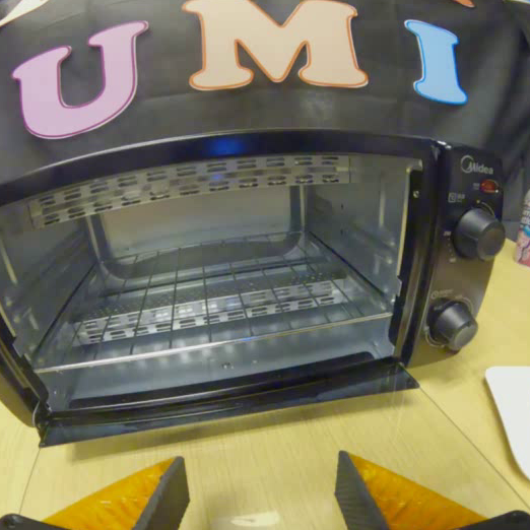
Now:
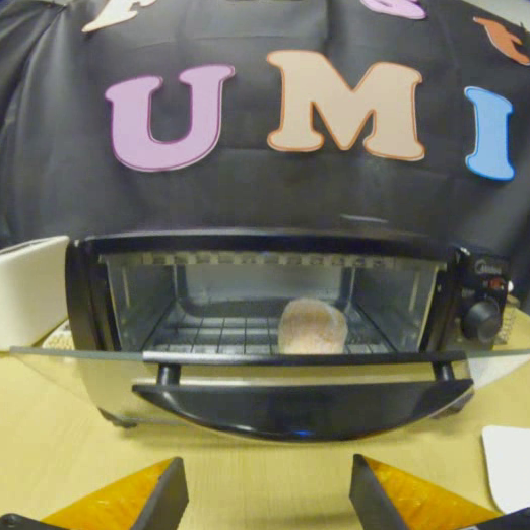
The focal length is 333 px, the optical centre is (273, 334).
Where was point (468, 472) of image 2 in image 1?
[477, 425]
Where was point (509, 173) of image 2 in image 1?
[461, 98]
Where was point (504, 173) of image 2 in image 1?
[456, 98]
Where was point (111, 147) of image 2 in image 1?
[22, 123]
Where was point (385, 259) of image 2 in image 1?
[338, 163]
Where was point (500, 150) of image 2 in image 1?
[449, 77]
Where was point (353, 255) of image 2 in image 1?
[290, 153]
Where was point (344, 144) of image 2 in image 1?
[277, 76]
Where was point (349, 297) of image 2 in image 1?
[302, 228]
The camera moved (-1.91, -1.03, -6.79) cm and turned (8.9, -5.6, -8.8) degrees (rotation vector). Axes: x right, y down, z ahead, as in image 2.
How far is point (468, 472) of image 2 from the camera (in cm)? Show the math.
Match in image 1: (477, 425)
Lens distortion: too large to triangulate
Estimated depth ~ 24.1 cm
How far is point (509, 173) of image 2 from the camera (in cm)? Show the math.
Match in image 1: (461, 98)
Lens distortion: too large to triangulate
Estimated depth ~ 57.1 cm
